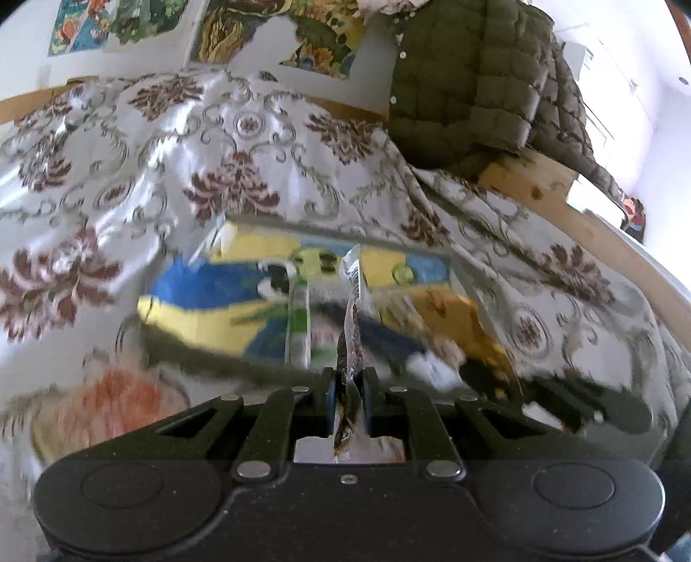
Ranking pixel (x=317, y=116) and pixel (x=270, y=176) by distance from the camera, which comes out farther? Tell me briefly. It's pixel (x=317, y=116).
Depth of pixel (x=439, y=185) from the viewer? Tell me briefly. I'd estimate 62.3 cm.
pixel (x=272, y=205) vs pixel (x=559, y=534), which is further away
Tell me briefly. Pixel (x=272, y=205).
Who's farther from the camera here, pixel (x=400, y=319) or pixel (x=227, y=134)? Tell me briefly. It's pixel (x=227, y=134).
What distance is there between pixel (x=559, y=534) and pixel (x=439, y=185)? Tell me briefly. That's roughly 66.6 cm.
